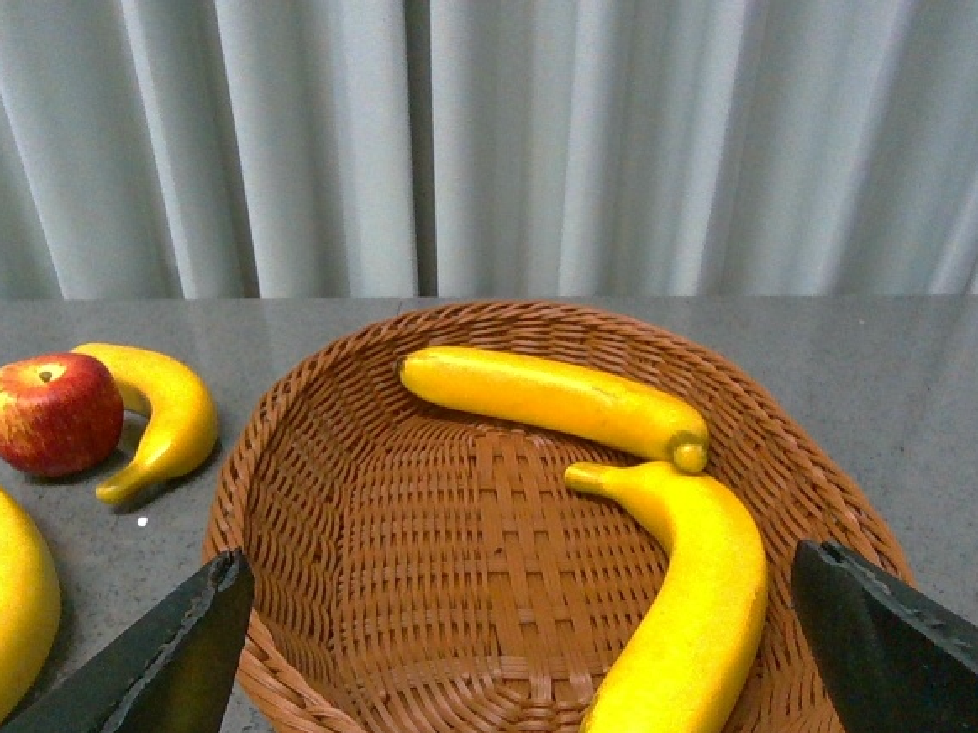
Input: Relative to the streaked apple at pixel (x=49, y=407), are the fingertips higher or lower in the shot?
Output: Lower
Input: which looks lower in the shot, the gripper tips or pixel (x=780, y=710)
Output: Pixel (x=780, y=710)
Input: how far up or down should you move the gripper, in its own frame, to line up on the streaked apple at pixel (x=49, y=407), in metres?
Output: Down 0.107 m
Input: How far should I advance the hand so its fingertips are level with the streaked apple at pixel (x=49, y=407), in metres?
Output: 0.233 m
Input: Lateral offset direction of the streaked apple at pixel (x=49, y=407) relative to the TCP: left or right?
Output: Left
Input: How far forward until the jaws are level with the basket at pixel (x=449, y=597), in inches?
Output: 5.3 in
